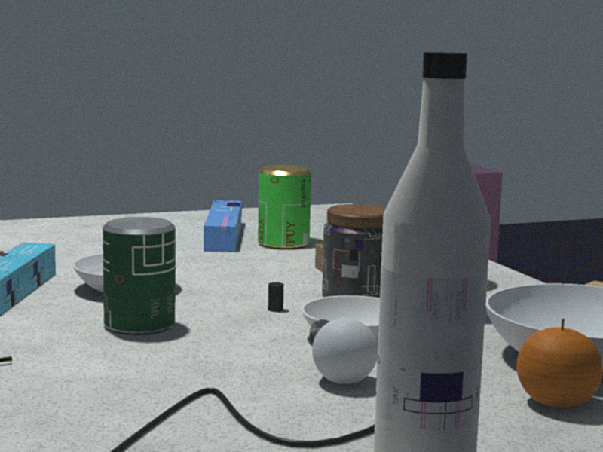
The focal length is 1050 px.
The distance from the camera to the can at (284, 206) is 1.456 m.
Ranking the box at (222, 226) and the jar at (353, 250) by depth, the farther comes out as the box.
For the spot at (50, 223) versus the bottle at (433, 282), closer to the camera is the bottle at (433, 282).
Measured from the camera, the spot at (413, 445) is 0.747 m away.
The distance from the camera to the spot at (420, 265) is 0.721 m.
Looking through the camera, the spot at (123, 276) is about 1.055 m away.
The straight-line distance between the can at (284, 206) and the box at (222, 226) is 0.090 m.
The camera sees the spot at (121, 319) at a depth of 1.065 m.
